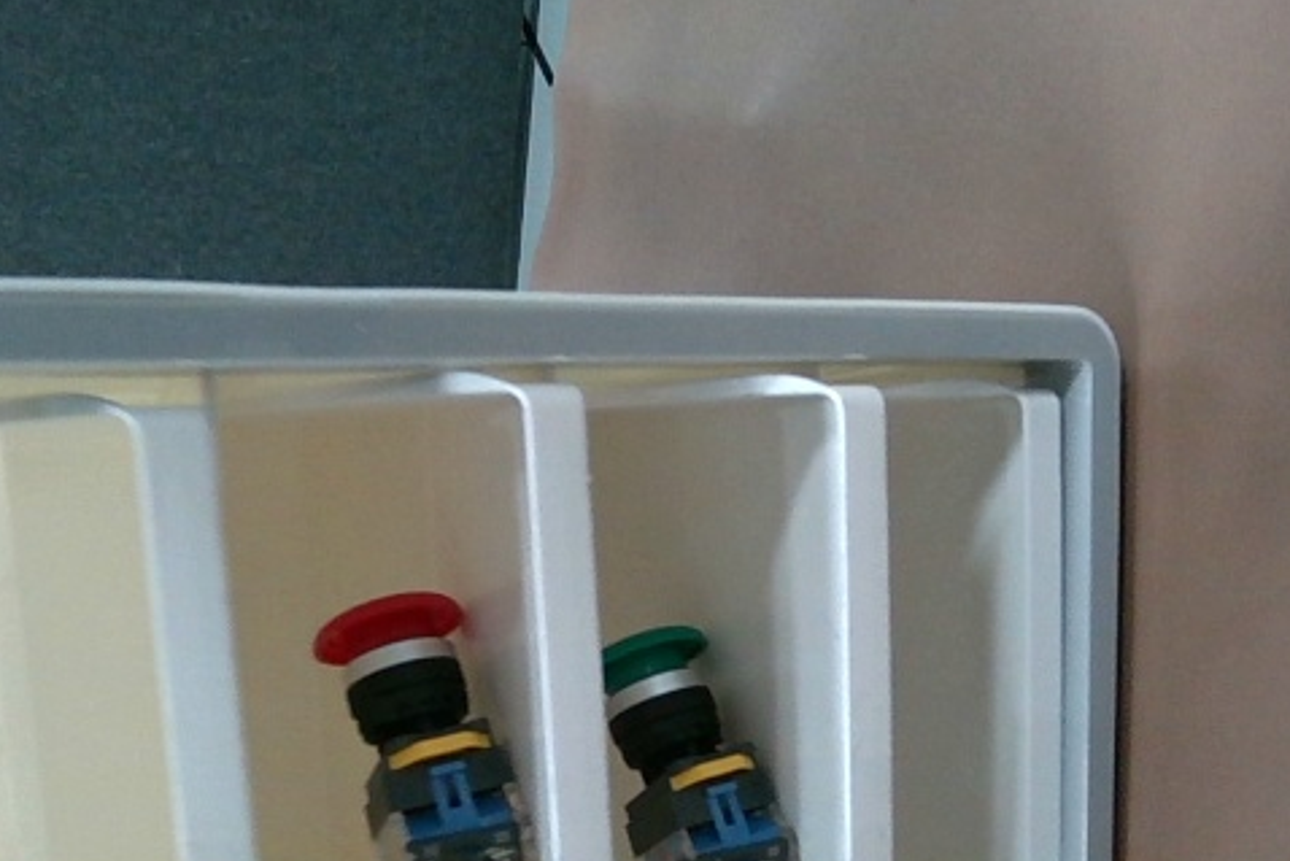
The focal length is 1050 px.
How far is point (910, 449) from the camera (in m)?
0.25
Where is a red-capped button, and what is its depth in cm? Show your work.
Location: (408, 616)
Edges: (314, 645), (456, 603)
Size in pixels = √((456 − 314)² + (645 − 603)²) = 148 px
Physical size ≈ 3.6 cm
Distance from the camera = focal length × physical size ÷ size in pixels = 1050 × 3.6 ÷ 148 = 25.5 cm
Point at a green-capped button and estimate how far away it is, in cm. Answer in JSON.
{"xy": [657, 651], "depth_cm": 27.7}
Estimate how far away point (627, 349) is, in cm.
20.1
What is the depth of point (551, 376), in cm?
20.4
